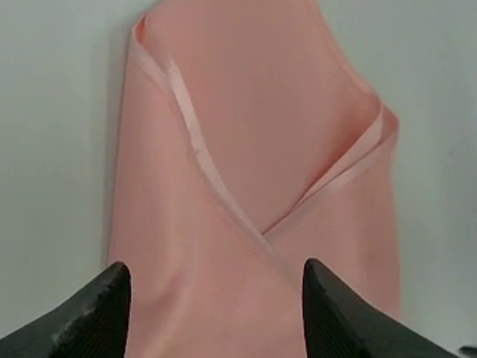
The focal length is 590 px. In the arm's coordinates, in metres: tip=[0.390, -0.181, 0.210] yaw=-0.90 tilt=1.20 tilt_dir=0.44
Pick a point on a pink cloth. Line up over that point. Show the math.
Pink cloth: at (257, 140)
Where the gripper would land: (30, 311)
Offset right in the picture ≈ 0.145 m
Offset up in the picture ≈ 0.121 m
Picture right, in the arm's axes = (cos(yaw), sin(yaw)) = (cos(-0.90), sin(-0.90)) = (0.622, -0.783)
Picture up, in the arm's axes = (-sin(yaw), cos(yaw)) = (0.783, 0.622)
Move = offset right · picture right + offset up · picture up = 0.145 · (0.622, -0.783) + 0.121 · (0.783, 0.622) = (0.185, -0.038) m
New position = tip + move = (0.390, -0.181) + (0.185, -0.038) = (0.575, -0.219) m
Length of the move = √(0.185² + (-0.038)²) = 0.189 m
Lined up before moving (within 0.02 m)? 0.189 ≥ 0.02, so no
